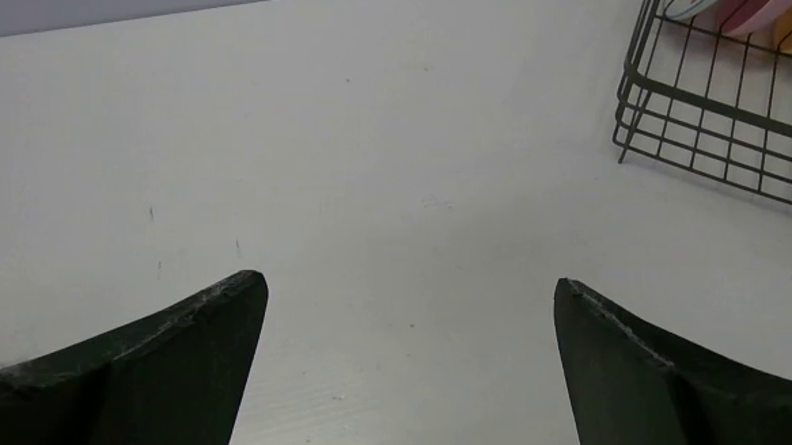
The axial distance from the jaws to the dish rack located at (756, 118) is 22.5 centimeters.
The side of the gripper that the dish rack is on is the right.
